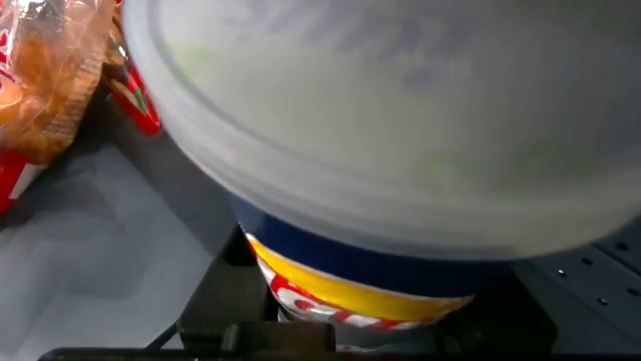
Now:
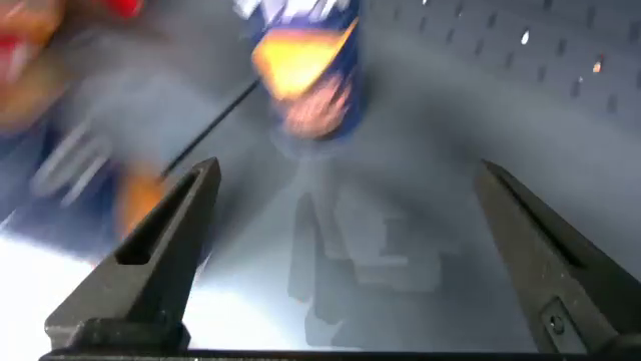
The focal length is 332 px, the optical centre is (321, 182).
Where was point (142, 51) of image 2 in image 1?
[146, 183]
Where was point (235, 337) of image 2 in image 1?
out of view
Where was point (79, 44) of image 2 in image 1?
[83, 163]
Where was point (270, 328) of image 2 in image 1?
out of view
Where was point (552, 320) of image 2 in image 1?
on the gripper
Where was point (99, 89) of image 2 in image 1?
[88, 226]
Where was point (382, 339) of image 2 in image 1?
out of view
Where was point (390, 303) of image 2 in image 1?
out of view
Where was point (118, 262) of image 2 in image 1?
on the gripper
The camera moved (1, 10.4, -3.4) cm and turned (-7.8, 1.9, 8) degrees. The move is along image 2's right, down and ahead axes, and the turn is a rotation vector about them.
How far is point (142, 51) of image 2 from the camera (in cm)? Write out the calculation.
Same point in image 1: (146, 183)
Lens distortion: small
Without the rotation = (146, 183) rotated by (7.8, -1.9, -8) degrees = (130, 163)
Parallax in y = 163 - 51 = 112 px
Pixels from centre = 163 - 182 = -19 px
Depth = (focal length * move down - pixels from centre * move ahead) / parallax = (332 * 10.4 - (-19) * (-3.4)) / 112 = (3452.8 - 64.6) / 112 = 3388.2 / 112 = 30.3 cm
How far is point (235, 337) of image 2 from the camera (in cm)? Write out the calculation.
Same point in image 1: out of view, so can't triangulate
Estimated depth ~ 18.9 cm
